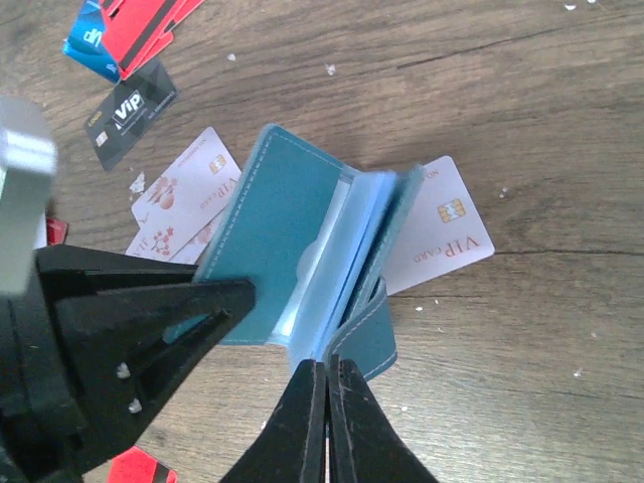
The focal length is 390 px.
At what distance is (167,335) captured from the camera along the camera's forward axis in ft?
0.537

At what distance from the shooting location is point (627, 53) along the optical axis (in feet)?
0.560

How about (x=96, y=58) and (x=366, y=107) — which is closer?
(x=366, y=107)

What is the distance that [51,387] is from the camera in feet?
0.329

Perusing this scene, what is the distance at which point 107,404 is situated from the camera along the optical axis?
0.130 meters

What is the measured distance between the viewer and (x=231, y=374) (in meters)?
0.234

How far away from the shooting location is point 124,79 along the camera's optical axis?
0.299 meters

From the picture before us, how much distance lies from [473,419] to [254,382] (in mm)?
119

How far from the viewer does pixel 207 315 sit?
16.9 centimetres

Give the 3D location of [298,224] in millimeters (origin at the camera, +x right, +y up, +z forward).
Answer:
(-10, 7, 175)

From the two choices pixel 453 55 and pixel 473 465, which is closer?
pixel 473 465

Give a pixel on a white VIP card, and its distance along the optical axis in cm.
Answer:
(443,223), 19.4 cm

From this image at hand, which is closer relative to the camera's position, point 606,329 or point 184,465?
point 606,329

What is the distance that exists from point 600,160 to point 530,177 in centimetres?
2.8

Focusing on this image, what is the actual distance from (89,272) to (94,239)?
0.177 m

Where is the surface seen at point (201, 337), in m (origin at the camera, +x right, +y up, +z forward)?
(-0.050, -0.040, 0.164)

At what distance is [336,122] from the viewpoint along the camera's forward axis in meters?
0.224

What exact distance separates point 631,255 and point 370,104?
142 mm
